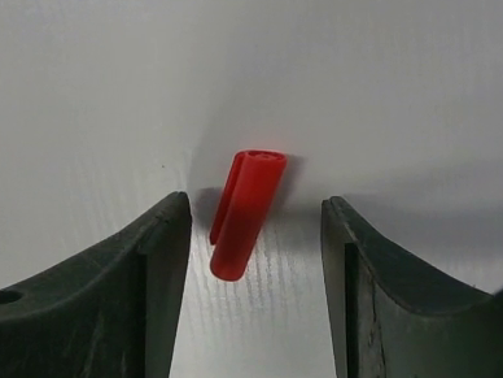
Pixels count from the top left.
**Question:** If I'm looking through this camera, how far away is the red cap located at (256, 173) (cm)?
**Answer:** 14.3 cm.

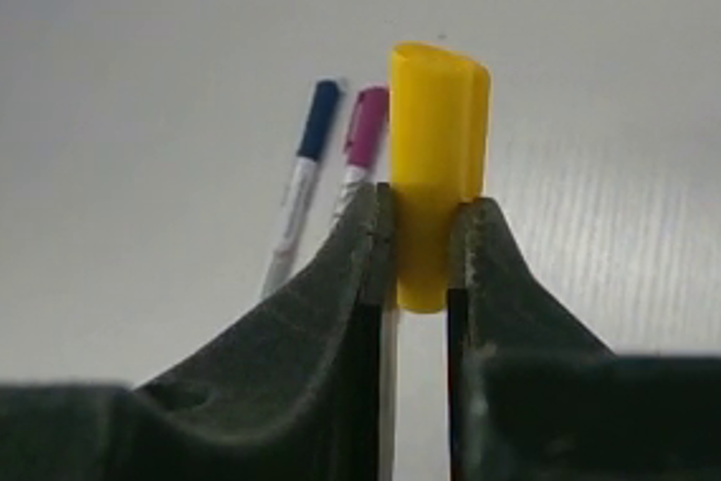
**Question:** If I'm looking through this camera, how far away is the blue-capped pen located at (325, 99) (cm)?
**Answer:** 50.7 cm.

